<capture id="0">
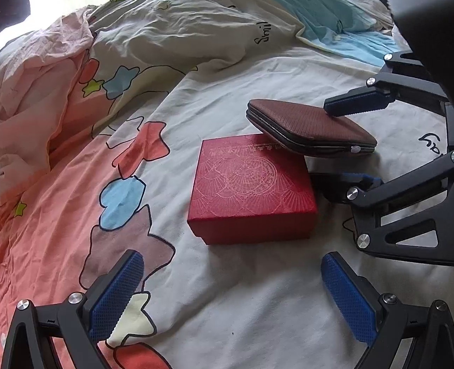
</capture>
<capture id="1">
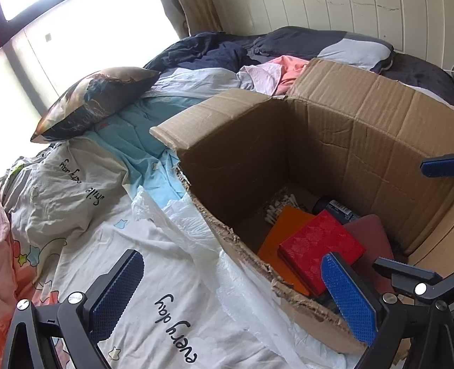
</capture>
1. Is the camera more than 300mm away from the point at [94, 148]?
yes
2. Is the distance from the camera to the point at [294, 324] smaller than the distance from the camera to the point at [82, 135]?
yes
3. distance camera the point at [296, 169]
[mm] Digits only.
321
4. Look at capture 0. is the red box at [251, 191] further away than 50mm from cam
yes
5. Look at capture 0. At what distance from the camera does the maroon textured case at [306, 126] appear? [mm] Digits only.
116
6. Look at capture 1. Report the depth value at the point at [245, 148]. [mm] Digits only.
260
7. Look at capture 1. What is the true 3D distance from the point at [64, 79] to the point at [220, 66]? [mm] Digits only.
981
